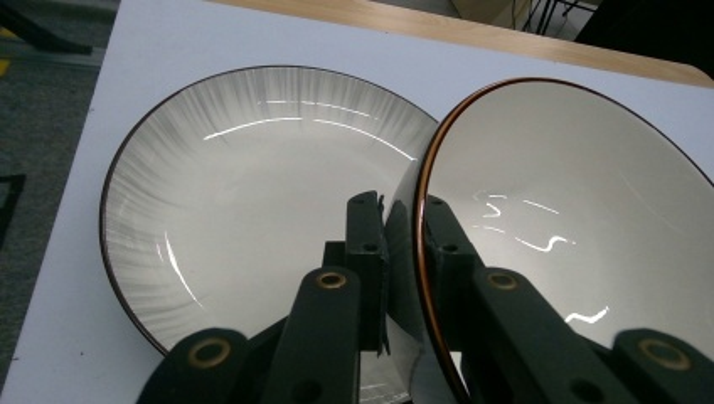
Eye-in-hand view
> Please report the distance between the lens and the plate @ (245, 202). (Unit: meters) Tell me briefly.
Relative to the camera, the plate @ (245, 202) sits at a depth of 0.184m.
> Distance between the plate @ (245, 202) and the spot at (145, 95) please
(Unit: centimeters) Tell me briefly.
From the plate @ (245, 202) to the spot at (145, 95) it is 9.6cm.
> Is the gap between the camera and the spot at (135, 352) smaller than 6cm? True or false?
False.
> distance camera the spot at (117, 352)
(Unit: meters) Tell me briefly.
In camera coordinates, the spot at (117, 352) has a depth of 0.137m.
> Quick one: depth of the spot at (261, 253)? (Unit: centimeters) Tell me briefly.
The distance between the lens and the spot at (261, 253) is 17.2cm.
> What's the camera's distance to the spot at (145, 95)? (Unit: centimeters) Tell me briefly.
The spot at (145, 95) appears at a camera distance of 21.2cm.
